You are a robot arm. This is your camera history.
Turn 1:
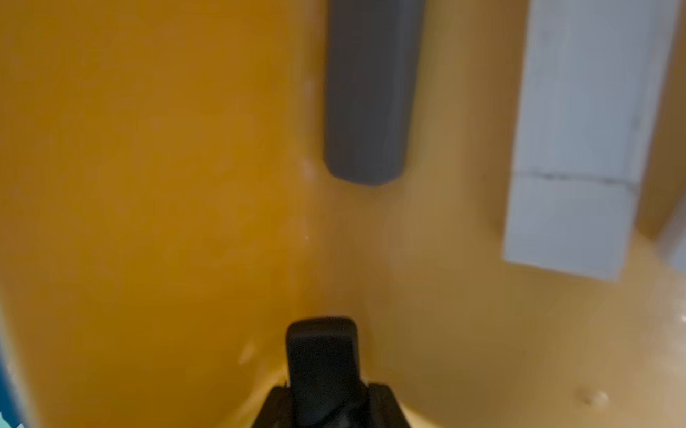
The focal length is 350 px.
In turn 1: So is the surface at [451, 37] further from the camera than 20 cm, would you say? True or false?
false
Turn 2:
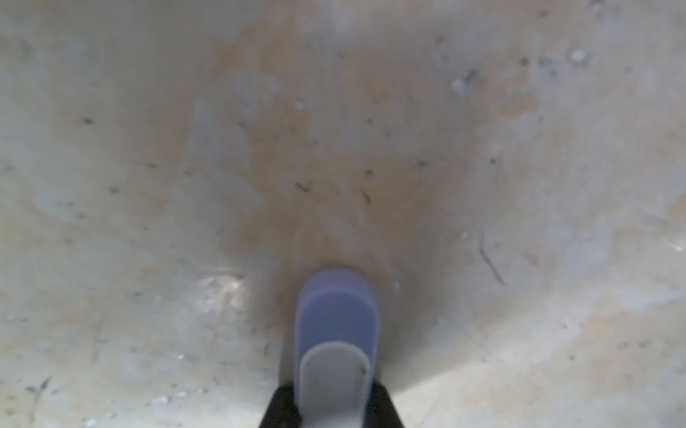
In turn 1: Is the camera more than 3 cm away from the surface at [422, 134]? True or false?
true
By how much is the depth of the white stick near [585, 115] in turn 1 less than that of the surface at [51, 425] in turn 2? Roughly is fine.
4 cm
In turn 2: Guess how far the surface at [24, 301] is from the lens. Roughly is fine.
8 cm
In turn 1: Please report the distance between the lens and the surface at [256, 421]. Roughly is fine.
8 cm
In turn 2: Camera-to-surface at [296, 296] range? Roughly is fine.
8 cm
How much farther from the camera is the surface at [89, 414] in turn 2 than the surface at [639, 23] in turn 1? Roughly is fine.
4 cm
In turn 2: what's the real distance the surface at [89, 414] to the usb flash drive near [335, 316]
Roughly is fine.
8 cm
